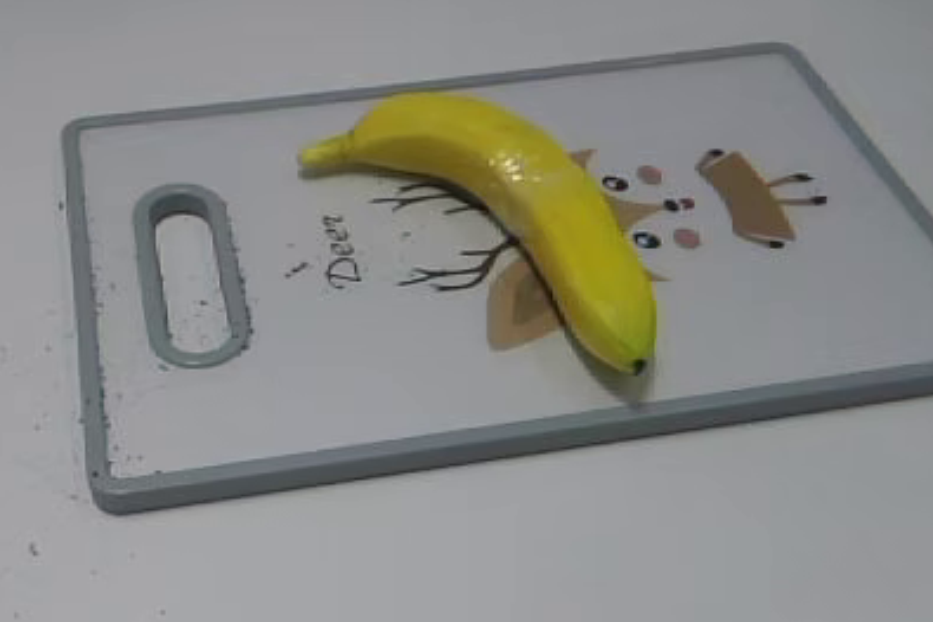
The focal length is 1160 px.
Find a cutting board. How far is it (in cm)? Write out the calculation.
Pixel: (286, 329)
Edge pixels: (78, 319), (915, 199)
Apparent span = √((915 - 78)² + (319 - 199)²) = 846 px
True span ≈ 35.4 cm
Distance = focal length × true span / apparent span = 1160 × 35.4 / 846 = 48.5 cm
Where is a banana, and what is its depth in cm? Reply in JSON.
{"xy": [461, 140], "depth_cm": 48.6}
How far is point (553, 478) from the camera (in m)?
0.42
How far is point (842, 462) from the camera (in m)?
0.41
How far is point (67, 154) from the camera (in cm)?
53.4
